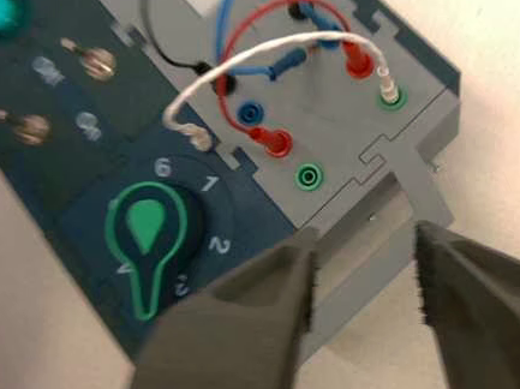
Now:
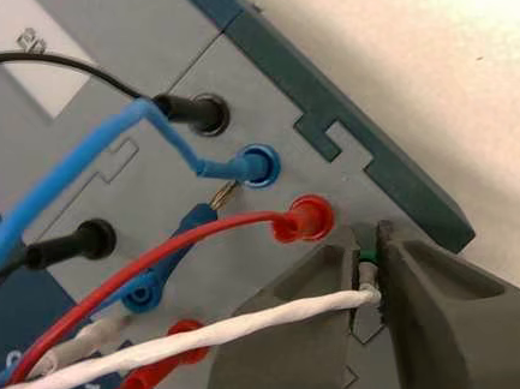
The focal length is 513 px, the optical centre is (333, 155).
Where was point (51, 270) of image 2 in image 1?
[194, 104]
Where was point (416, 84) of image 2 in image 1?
[433, 31]
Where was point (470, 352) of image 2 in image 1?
on the gripper
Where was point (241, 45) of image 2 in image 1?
out of view
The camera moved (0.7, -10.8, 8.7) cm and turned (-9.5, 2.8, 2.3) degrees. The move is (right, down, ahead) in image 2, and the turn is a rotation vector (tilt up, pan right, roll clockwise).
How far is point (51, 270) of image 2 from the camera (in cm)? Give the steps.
In image 1: (194, 104)
Lens distortion: small
With the camera's turn undone = (194, 104) rotated by (9.5, -2.8, -2.3) degrees = (158, 21)
Parallax in y = 21 - 270 = -249 px
Pixels from centre = 21 - 155 = -134 px
Depth = (focal length * move down - pixels from centre * move ahead) / parallax = (513 * (-10.8) - (-134) * 8.7) / (-249) = (-5540.4 - (-1165.8)) / (-249) = -4374.6 / (-249) = 17.6 cm
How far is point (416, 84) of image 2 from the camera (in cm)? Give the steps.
In image 1: (433, 31)
Lens distortion: small
With the camera's turn undone = (433, 31) rotated by (9.5, -2.8, -2.3) degrees = (405, -66)
Parallax in y = -66 - 84 = -150 px
Pixels from centre = -66 - 155 = -221 px
Depth = (focal length * move down - pixels from centre * move ahead) / parallax = (513 * (-10.8) - (-221) * 8.7) / (-150) = (-5540.4 - (-1922.7)) / (-150) = -3617.7 / (-150) = 24.1 cm
